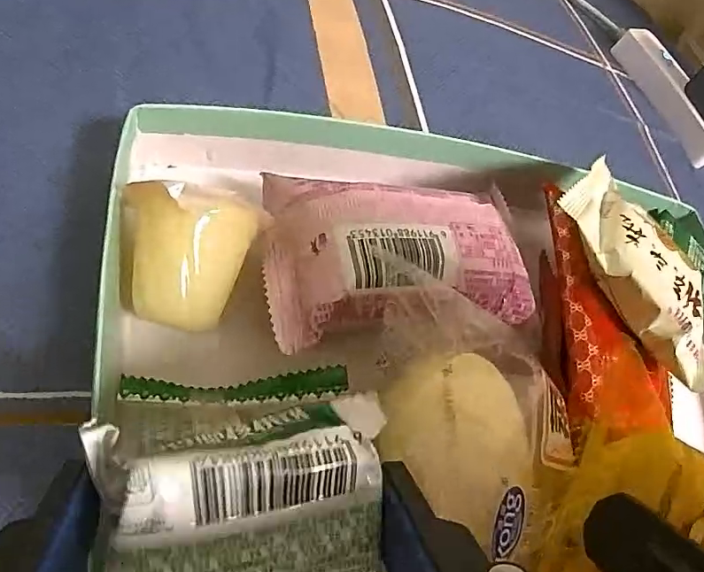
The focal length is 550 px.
Where in the image can you see the pink packet?

402,266

Give me the depth of the green-and-white packet at 243,549. Answer in a sentence.

By my estimate, the green-and-white packet at 243,549 is 9.6 centimetres from the camera.

Depth to the yellow jelly cup, please. Answer in a sentence.

The yellow jelly cup sits 14.0 centimetres from the camera.

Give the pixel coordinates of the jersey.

I can't spot any jersey.

